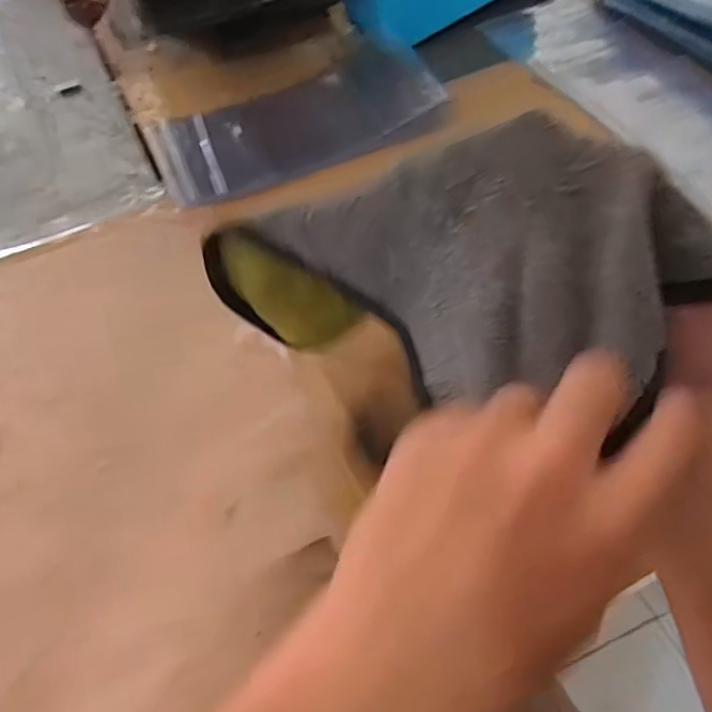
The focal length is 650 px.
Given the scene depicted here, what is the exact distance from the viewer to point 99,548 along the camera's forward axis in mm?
382

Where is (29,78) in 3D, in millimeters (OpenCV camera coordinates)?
(-396, -337, 788)

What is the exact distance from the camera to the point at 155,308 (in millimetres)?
520

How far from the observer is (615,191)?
0.251 m

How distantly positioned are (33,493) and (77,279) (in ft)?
0.676

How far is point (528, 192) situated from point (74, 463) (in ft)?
1.088

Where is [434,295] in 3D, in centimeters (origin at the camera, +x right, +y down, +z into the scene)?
(3.4, -2.6, 28.1)

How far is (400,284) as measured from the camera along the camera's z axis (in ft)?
0.968

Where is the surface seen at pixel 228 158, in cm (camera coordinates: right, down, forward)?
(-12.3, -19.0, 62.7)

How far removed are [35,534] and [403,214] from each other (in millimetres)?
287

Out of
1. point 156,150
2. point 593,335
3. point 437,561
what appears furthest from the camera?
point 156,150

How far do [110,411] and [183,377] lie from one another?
0.180 ft

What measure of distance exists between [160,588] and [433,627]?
10.15 inches

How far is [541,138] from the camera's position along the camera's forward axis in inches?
10.54

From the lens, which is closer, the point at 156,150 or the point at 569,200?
the point at 569,200

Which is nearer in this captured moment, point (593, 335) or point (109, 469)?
point (593, 335)

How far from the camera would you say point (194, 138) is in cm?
65.6

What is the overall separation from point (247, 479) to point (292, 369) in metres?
0.090

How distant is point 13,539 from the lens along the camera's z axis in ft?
1.254

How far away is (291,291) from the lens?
13.52 inches

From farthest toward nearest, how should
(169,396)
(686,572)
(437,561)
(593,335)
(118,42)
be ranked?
(118,42)
(169,396)
(686,572)
(593,335)
(437,561)

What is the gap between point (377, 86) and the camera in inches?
25.68

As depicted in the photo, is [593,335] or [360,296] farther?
[360,296]
